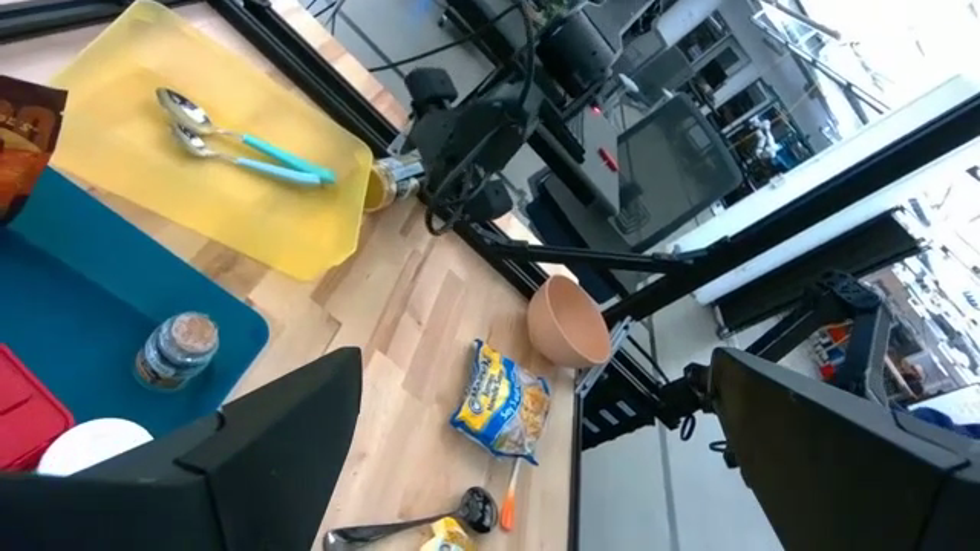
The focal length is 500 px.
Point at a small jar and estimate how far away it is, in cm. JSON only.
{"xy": [178, 351], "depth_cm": 32.7}
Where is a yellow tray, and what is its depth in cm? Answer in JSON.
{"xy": [291, 224], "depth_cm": 52.7}
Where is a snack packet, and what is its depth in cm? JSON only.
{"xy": [501, 414], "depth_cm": 55.7}
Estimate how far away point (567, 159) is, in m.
1.16
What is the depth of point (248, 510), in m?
0.07
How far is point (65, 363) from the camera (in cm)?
32.4
